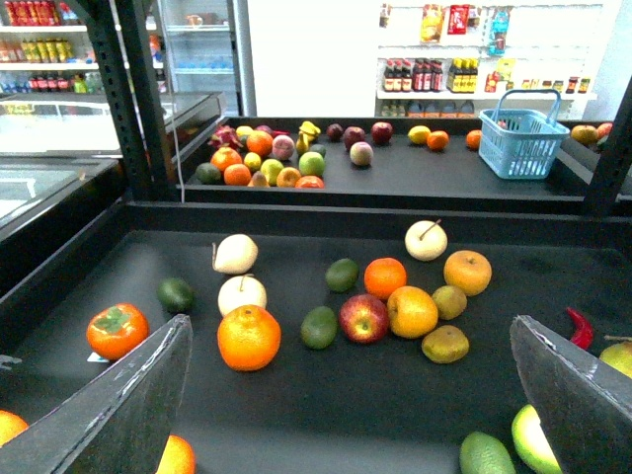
- Give an estimate of the distance between the round green fruit located at x=319, y=328 and the lemon located at x=420, y=132.
- 108.5 cm
- How far is the black post located at x=613, y=165 from me, looking through this camera?
- 85.4 cm
- width of the round green fruit located at x=319, y=328?
- 5.9 cm
